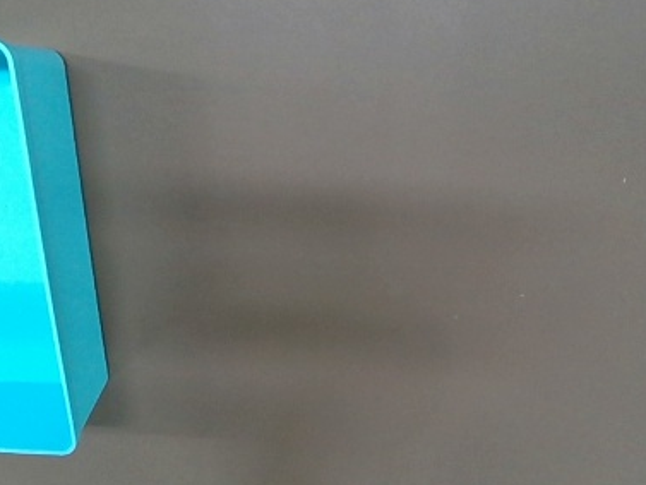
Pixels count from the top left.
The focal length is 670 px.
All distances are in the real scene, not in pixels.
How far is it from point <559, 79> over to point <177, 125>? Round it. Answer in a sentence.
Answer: The estimated distance from point <177, 125> to point <559, 79> is 30 cm.
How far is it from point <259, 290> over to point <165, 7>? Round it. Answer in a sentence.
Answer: The estimated distance from point <165, 7> to point <259, 290> is 24 cm.
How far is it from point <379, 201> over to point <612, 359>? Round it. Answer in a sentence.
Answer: The estimated distance from point <612, 359> to point <379, 201> is 25 cm.
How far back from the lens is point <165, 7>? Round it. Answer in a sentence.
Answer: Measured from the camera, point <165, 7> is 51 cm away.
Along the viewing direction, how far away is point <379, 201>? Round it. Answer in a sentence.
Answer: The distance from the camera to point <379, 201> is 55 cm.
